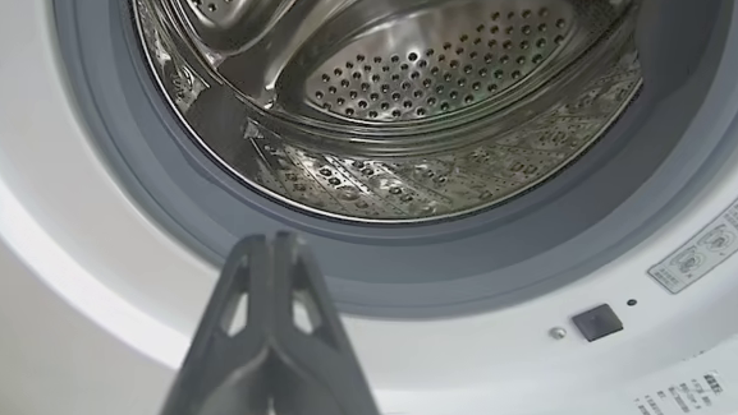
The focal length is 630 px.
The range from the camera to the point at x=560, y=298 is 15.3 in.
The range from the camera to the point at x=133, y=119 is 13.1 in.
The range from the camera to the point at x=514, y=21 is 27.1 in.
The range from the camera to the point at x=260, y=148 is 27.9 in.
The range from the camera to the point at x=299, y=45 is 27.7 in.
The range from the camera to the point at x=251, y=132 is 28.1 in.
